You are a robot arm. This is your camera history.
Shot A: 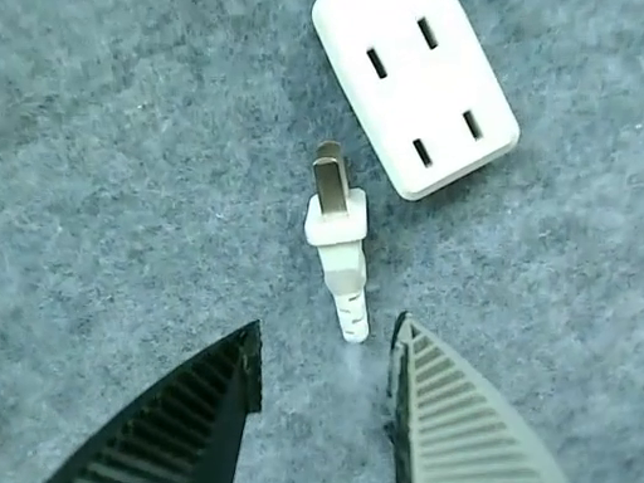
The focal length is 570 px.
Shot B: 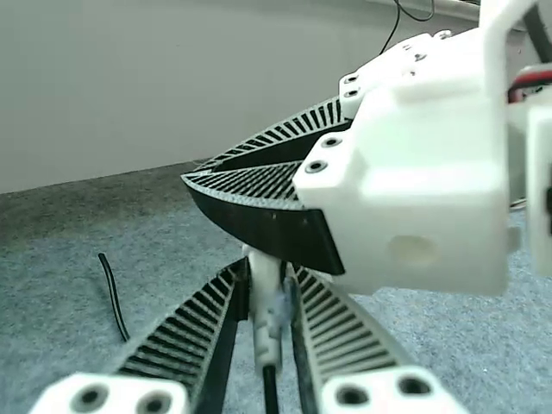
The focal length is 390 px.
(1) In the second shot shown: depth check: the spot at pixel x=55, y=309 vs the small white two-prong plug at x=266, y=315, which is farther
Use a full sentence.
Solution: Of the spot at pixel x=55, y=309 and the small white two-prong plug at x=266, y=315, the one with the larger depth is the spot at pixel x=55, y=309.
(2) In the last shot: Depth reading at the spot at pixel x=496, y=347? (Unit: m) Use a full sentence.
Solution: The distance from the camera to the spot at pixel x=496, y=347 is 0.306 metres.
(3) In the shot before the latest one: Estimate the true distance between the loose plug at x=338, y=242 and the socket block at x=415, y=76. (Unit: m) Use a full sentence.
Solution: The socket block at x=415, y=76 lies at a distance from the loose plug at x=338, y=242 of about 0.040 metres.
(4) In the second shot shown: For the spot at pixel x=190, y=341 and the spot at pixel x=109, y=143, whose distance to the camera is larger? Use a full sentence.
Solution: Seen from the camera, of the spot at pixel x=190, y=341 and the spot at pixel x=109, y=143 the further one is the spot at pixel x=109, y=143.
